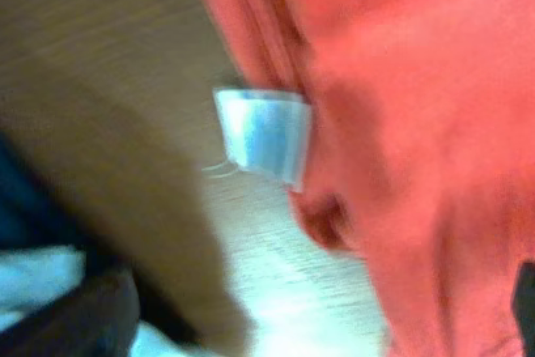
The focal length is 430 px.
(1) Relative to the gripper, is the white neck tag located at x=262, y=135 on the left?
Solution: yes
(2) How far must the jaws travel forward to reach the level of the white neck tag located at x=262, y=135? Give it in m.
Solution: 0.085 metres
